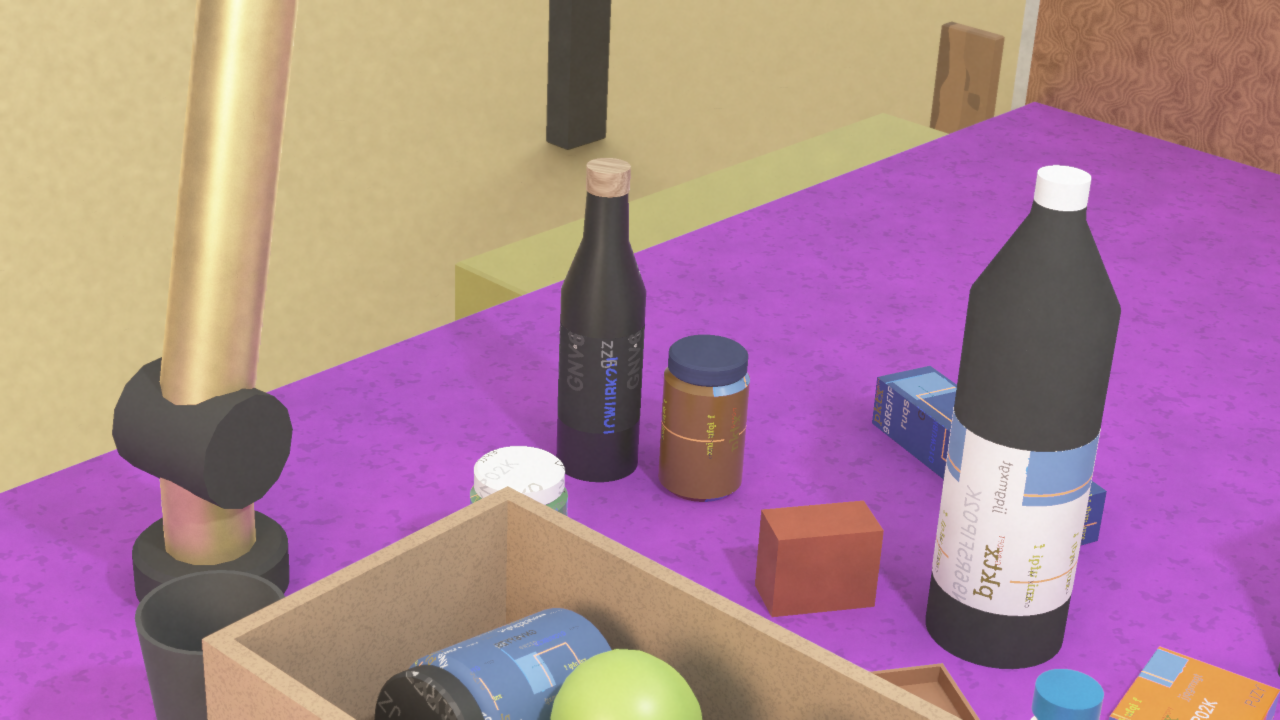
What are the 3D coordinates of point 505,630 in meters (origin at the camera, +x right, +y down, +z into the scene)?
(-0.066, 0.133, 0.921)

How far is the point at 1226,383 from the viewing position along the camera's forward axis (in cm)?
153.9

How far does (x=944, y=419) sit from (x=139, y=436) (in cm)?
57.6

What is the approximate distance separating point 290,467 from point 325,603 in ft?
1.480

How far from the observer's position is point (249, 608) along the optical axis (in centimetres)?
102.7

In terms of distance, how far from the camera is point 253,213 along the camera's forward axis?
3.605 ft

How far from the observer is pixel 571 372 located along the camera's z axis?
51.96 inches

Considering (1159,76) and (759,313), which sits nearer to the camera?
(759,313)

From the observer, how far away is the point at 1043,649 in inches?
46.04

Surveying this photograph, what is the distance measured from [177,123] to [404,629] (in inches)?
145.25

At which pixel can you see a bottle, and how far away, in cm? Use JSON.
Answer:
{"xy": [1024, 435], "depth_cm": 109.5}

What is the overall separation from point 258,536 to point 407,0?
4440 mm

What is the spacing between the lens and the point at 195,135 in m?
1.084

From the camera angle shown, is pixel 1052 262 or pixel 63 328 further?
pixel 63 328

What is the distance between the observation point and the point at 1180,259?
1.770 m

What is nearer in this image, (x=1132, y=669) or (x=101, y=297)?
(x=1132, y=669)

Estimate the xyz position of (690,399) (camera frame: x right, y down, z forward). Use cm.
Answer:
(3.5, 2.7, 129.2)

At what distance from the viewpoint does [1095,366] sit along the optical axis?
1083 millimetres
